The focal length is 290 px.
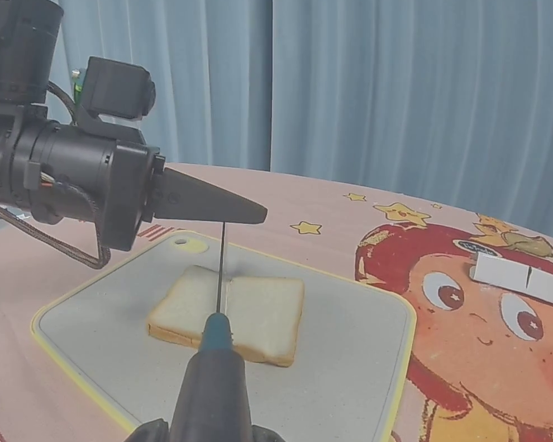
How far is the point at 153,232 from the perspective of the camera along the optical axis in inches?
12.75

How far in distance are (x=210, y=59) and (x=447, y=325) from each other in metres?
1.123

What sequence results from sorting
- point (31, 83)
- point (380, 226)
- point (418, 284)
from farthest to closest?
point (380, 226)
point (418, 284)
point (31, 83)

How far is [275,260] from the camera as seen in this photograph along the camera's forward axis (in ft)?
0.908

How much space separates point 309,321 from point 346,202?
0.283 m

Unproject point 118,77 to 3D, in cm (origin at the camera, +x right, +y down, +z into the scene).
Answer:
(-8.0, -8.1, 13.6)

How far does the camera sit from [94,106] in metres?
0.134

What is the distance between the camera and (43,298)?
19.7 centimetres

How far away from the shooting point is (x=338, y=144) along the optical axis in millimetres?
984

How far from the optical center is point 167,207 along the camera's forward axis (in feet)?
0.535

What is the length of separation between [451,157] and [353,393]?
0.954 meters

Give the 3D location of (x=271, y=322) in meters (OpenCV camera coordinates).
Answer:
(-0.002, 0.066, 0.184)

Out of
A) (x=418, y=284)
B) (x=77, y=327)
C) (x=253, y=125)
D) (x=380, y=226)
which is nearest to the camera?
(x=77, y=327)

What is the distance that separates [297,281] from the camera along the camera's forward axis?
22.9 centimetres

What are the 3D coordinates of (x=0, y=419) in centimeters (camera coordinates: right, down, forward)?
(-15.6, 11.1, 9.2)

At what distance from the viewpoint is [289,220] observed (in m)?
0.376

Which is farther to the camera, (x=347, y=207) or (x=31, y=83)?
(x=347, y=207)

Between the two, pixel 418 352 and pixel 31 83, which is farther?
pixel 418 352

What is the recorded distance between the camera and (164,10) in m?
1.013

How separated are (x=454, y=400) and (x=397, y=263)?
6.28 inches

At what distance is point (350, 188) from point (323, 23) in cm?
67.2

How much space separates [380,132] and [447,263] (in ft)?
2.498

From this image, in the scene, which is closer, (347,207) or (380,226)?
(380,226)
